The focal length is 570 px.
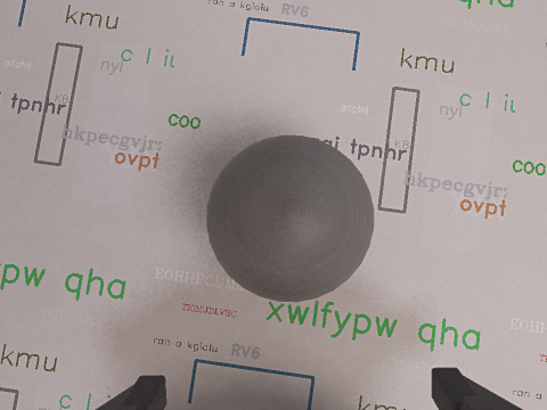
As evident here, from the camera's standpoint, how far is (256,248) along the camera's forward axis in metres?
0.199

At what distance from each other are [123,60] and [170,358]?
0.139 metres

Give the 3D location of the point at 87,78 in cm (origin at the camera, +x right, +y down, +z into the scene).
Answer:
(-8.7, -6.0, 27.2)

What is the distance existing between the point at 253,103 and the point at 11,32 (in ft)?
0.394

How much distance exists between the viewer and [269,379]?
254 mm

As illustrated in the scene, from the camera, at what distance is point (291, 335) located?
0.256 meters

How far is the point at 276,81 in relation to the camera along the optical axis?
0.269 metres

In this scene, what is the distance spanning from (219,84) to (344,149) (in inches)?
2.60

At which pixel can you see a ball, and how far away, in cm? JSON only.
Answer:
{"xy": [290, 218], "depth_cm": 19.5}

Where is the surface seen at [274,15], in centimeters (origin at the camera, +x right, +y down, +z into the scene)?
(0.0, -9.0, 27.3)

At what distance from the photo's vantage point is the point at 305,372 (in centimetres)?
25.3

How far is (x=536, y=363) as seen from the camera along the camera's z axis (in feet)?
0.822

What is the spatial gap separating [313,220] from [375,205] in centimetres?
7.3

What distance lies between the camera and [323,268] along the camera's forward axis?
202mm

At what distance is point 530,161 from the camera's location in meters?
0.261
